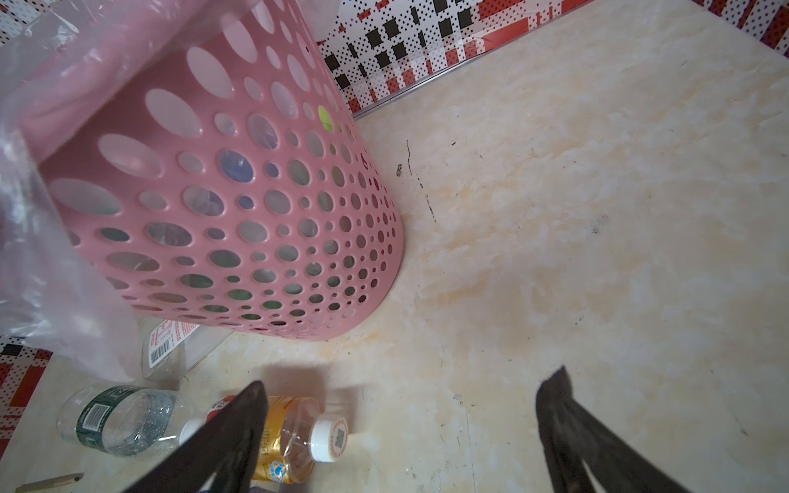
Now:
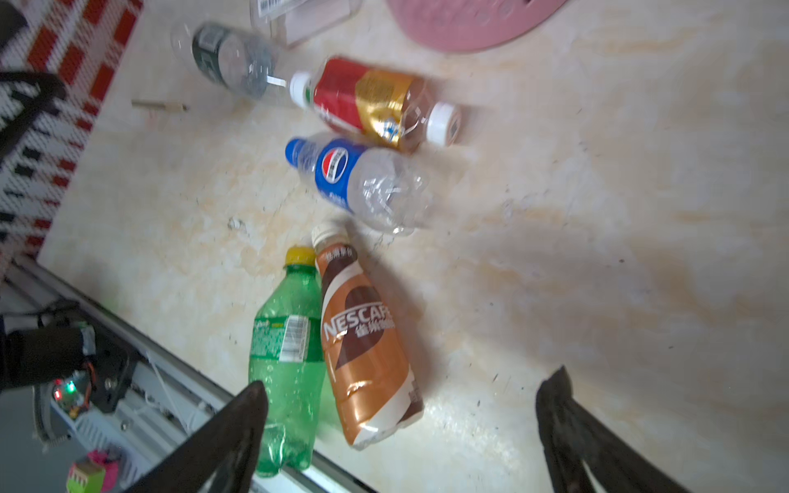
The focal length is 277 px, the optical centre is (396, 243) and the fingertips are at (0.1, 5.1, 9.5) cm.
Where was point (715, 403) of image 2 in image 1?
out of view
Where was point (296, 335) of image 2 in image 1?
out of view
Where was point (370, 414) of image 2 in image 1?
out of view
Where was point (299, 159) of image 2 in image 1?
out of view
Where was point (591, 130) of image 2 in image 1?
[457, 381]
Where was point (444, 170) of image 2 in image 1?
[350, 472]
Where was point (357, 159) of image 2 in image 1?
out of view
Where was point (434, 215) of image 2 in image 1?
out of view
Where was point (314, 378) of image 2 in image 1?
out of view
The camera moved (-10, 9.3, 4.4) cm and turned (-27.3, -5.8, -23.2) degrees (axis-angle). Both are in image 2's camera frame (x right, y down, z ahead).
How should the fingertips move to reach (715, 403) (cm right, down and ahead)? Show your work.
Same point in image 1: out of view, so can't triangulate
Estimated depth ≈ 16.8 cm
Right of the camera ≈ 19.4 cm
Down from the camera ≈ 9.1 cm
From the fingertips = (right, down, depth) - fingertips = (19.4, 9.1, 16.8) - (0.1, 5.1, 9.5) = (19.3, 4.0, 7.3) cm
Between the fingers? no
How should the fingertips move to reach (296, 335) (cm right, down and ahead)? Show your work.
Same point in image 1: out of view, so can't triangulate
Estimated depth ≈ 21.1 cm
Right of the camera ≈ -7.7 cm
Down from the camera ≈ 6.6 cm
From the fingertips = (right, down, depth) - fingertips = (-7.7, 6.6, 21.1) - (0.1, 5.1, 9.5) = (-7.8, 1.5, 11.6) cm
Between the fingers? no
